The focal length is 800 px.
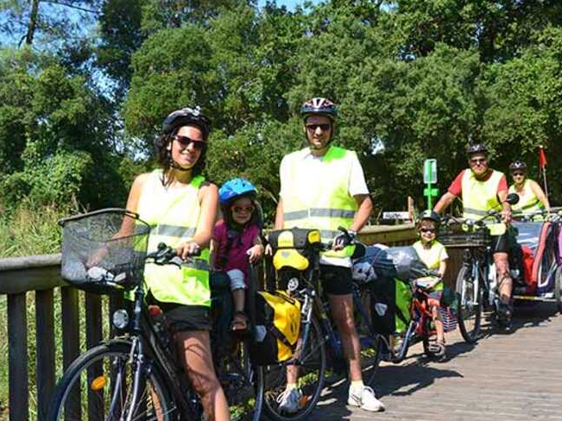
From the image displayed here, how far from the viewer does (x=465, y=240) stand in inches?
315

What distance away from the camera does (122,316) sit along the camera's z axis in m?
3.61

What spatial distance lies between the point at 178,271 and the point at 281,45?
29030 millimetres

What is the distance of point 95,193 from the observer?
34741 millimetres

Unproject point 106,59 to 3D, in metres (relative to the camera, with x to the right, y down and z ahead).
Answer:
(-9.74, -8.47, 44.74)

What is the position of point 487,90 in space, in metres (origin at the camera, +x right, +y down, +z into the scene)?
(7.08, -4.13, 27.26)

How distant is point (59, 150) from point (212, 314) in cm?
3086

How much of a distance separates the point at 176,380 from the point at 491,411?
2424 millimetres

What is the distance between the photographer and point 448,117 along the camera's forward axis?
26545 millimetres

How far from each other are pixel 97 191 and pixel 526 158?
17999 millimetres

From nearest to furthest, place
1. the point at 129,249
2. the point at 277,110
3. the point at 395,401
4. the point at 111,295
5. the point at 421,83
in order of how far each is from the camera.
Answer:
the point at 129,249 → the point at 111,295 → the point at 395,401 → the point at 421,83 → the point at 277,110

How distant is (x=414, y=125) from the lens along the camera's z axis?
2689 cm

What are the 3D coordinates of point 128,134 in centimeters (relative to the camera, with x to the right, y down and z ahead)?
(-709, -354, 3708)

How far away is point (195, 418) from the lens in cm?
401

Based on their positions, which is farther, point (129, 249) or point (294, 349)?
point (294, 349)

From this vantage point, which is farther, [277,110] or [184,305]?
[277,110]

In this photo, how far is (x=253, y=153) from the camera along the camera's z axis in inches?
1258

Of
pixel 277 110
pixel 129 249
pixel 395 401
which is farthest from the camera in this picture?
pixel 277 110

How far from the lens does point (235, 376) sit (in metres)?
4.50

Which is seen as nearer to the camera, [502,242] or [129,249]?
[129,249]

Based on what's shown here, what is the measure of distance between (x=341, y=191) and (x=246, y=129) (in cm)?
2848

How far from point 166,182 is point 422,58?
2496 cm

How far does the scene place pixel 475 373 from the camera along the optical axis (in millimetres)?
6479
